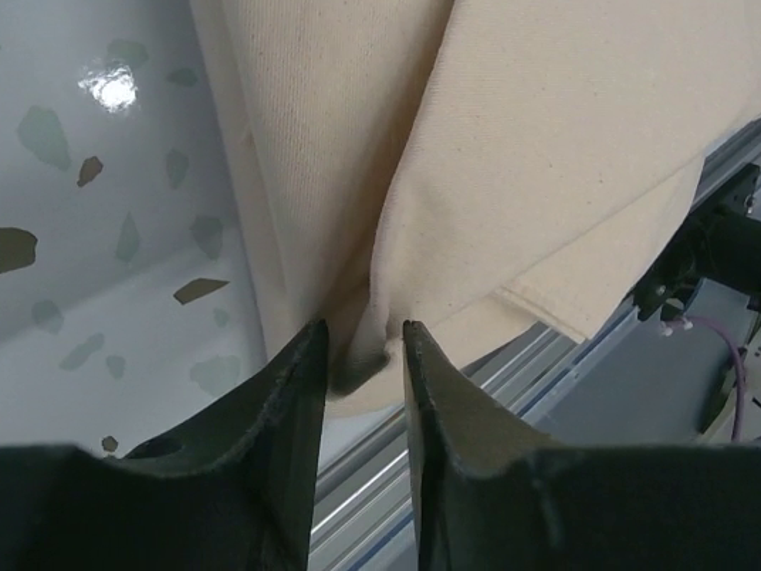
Input: How far is the cloth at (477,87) from my fingertips? Round it.
Output: Around 3 inches, I'd say.
